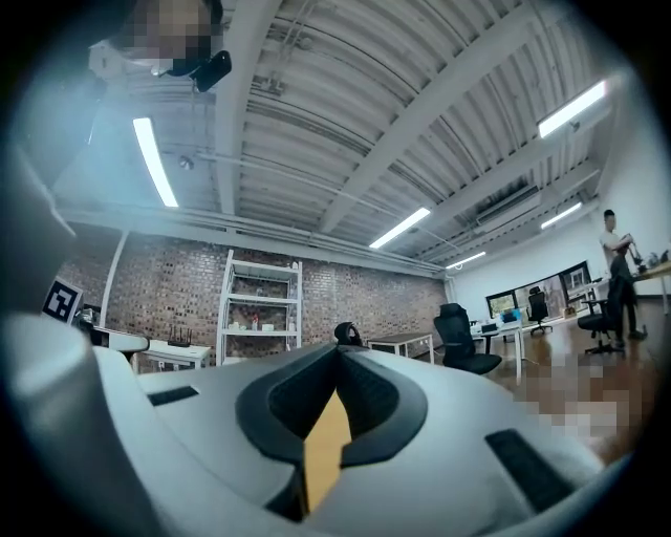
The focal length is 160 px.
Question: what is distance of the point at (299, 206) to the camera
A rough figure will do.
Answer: The camera is 246 centimeters from the point at (299, 206).

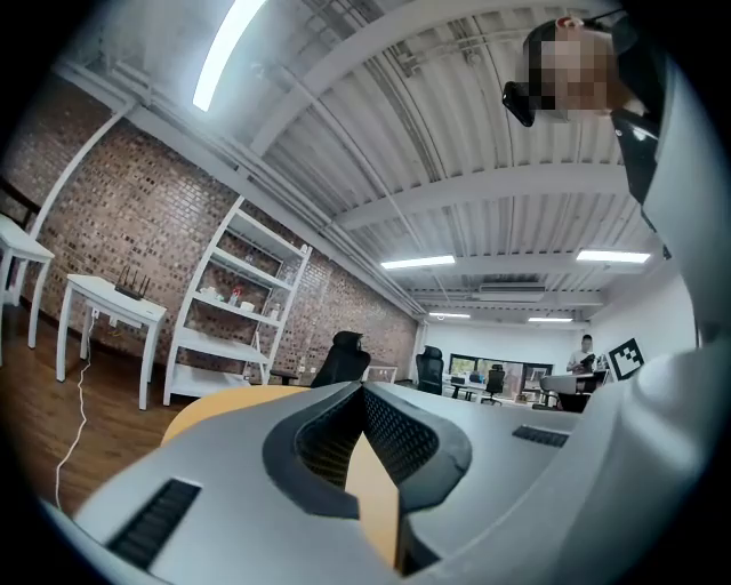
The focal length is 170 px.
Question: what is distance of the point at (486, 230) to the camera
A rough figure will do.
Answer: The camera is 217 centimeters from the point at (486, 230).

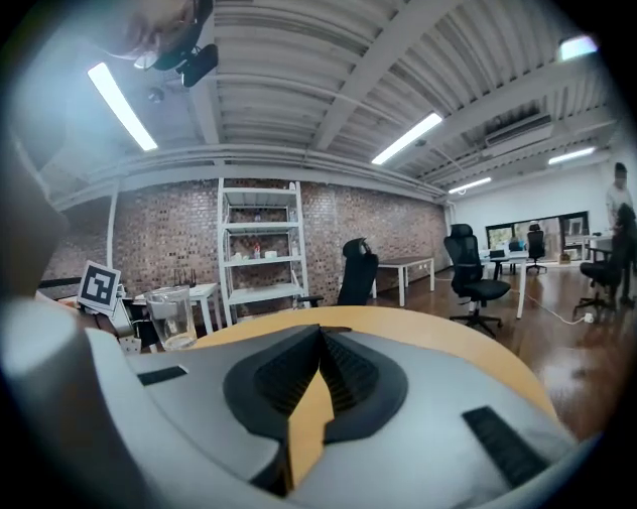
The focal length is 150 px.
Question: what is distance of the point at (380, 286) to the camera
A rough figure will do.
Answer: The camera is 302 centimeters from the point at (380, 286).

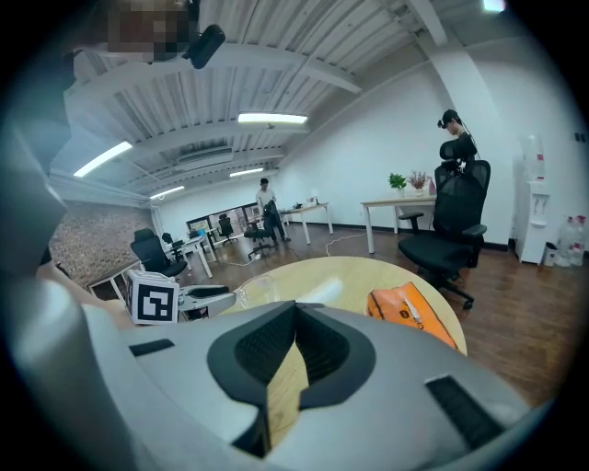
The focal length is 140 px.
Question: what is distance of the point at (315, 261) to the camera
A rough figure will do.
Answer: The camera is 53 centimeters from the point at (315, 261).

